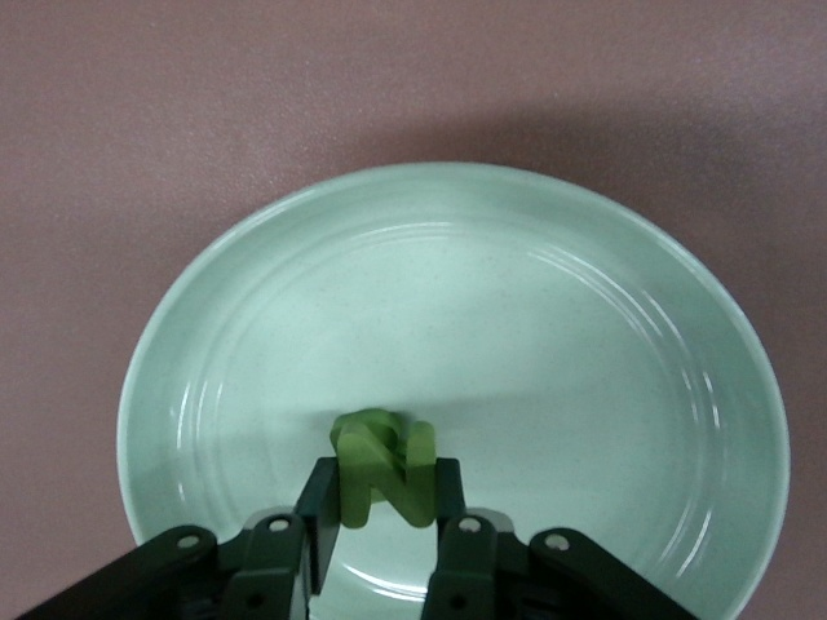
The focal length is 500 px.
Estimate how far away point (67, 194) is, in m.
0.158
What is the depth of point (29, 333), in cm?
17.3
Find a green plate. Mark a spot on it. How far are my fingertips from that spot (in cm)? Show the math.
Where the fingertips would meet: at (386, 504), depth ≈ 16.4 cm
Green plate: at (489, 302), depth ≈ 15.5 cm
Forward = object depth - fingertip depth = 15.5 - 16.4 = -0.9 cm
Right of the fingertips ≈ 3.2 cm
Down from the fingertips ≈ -6.6 cm
Straight-line distance = √(forward² + right² + down²) = √((-0.9)² + 3.2² + (-6.6)²) = 7.4 cm
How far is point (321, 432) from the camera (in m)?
0.173
